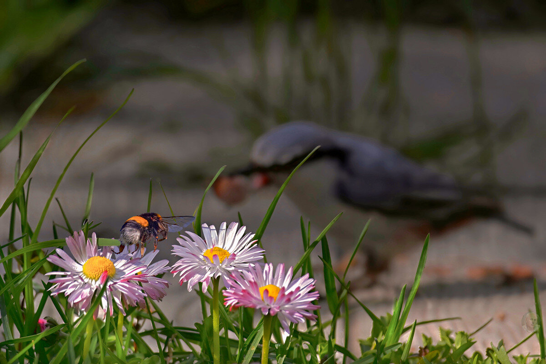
**Question:** wondering how long the pink-tipped daisy flower at x=96, y=276 is
No need to be exact.
**Answer:** 28 millimetres

